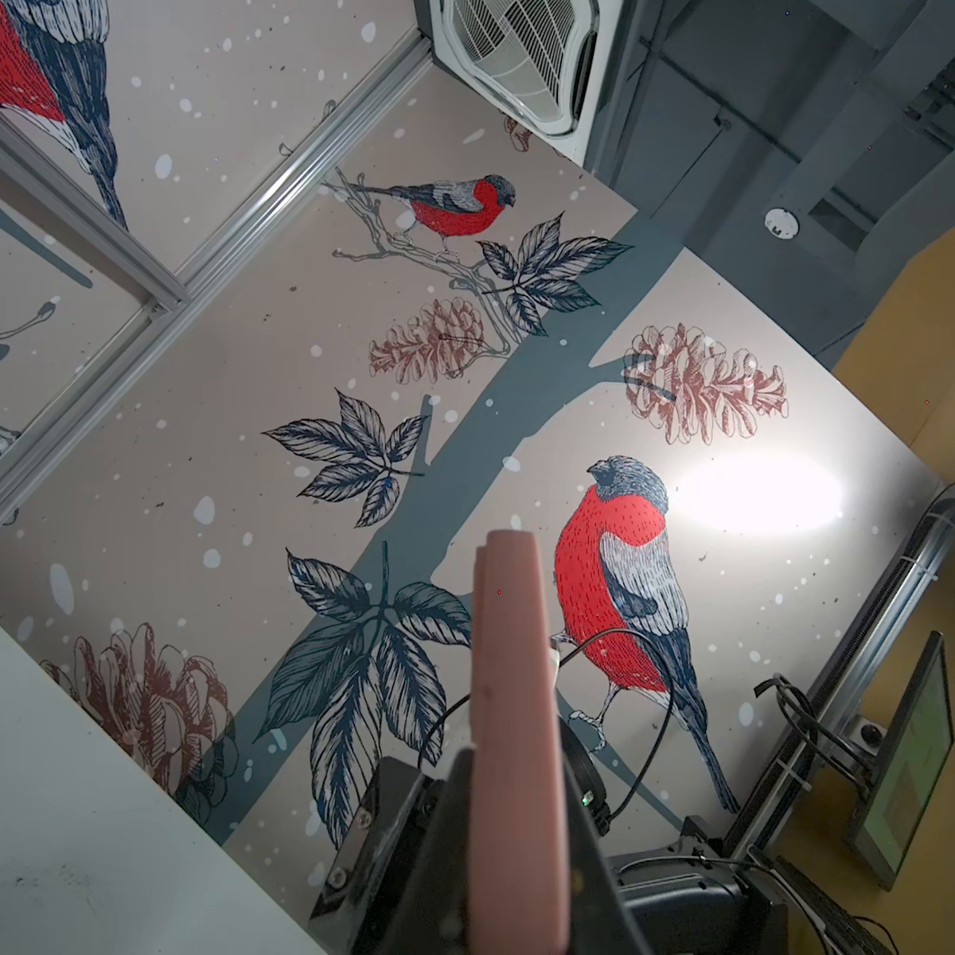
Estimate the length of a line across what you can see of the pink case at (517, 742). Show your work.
Physical size ≈ 1.1 cm
Endpoints: (473, 742), (559, 742)
Apparent size = 559 - 473 = 86 px
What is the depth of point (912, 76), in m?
1.580
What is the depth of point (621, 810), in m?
0.684
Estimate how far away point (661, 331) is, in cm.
76.4
